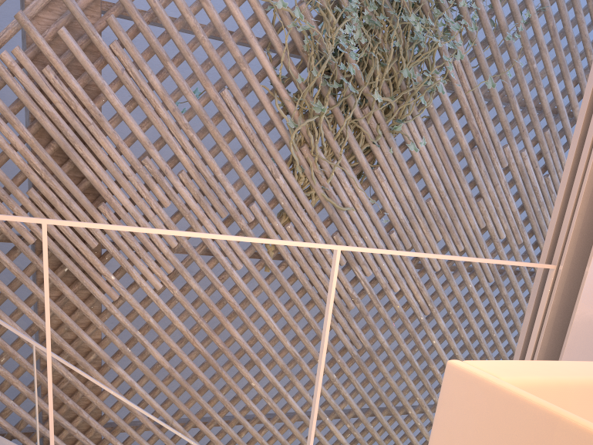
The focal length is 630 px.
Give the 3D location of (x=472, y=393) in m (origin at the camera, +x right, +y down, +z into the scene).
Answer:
(0.28, 0.26, 0.99)

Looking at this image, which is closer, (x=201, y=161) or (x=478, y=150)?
(x=201, y=161)

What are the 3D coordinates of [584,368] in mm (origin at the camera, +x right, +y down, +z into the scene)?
(507, 244, 1117)

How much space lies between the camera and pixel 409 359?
3.31 m

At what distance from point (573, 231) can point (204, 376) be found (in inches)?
67.3

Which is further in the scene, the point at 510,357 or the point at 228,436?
the point at 228,436

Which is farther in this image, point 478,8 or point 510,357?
point 510,357

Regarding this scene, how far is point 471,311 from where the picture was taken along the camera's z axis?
3526 mm

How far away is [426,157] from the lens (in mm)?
3194

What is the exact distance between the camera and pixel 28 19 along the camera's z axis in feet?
7.89

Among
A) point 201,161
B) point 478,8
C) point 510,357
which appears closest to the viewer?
point 201,161

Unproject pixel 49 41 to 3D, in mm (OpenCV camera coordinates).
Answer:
(-833, -566, 2492)

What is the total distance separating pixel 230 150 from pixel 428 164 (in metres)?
0.97

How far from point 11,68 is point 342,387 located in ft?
6.12

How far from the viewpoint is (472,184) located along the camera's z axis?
11.2ft

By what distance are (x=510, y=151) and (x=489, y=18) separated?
0.56 meters

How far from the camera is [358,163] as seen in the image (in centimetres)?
306

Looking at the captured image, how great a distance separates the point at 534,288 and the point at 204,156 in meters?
1.48

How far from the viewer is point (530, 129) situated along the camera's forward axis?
3.54 m

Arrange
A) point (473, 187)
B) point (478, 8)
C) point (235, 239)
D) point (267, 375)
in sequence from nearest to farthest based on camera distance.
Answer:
1. point (235, 239)
2. point (267, 375)
3. point (478, 8)
4. point (473, 187)

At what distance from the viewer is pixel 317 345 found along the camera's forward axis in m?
4.59

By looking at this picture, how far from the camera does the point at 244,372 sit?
2.86m

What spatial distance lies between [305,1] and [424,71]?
62 cm
